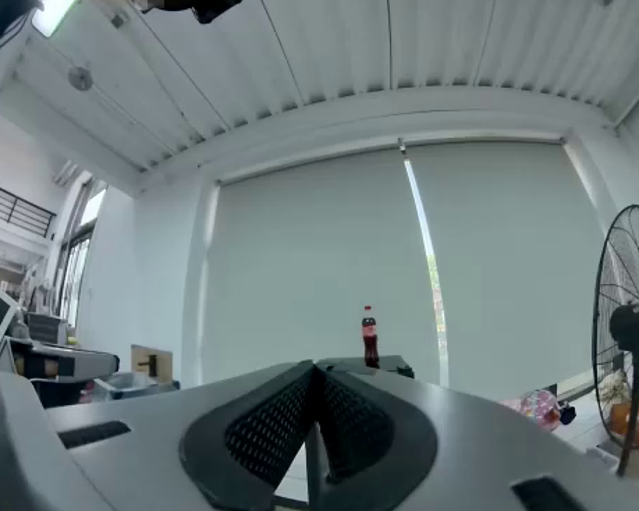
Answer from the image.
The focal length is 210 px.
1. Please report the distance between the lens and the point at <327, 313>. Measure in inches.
approximately 52.0 inches
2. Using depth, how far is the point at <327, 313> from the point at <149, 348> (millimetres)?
approximately 1464 millimetres
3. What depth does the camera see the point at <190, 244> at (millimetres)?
approximately 1531 millimetres
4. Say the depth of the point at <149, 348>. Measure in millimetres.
approximately 1325 millimetres
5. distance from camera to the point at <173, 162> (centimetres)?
approximately 184.7 centimetres
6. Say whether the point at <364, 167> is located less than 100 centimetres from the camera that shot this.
no
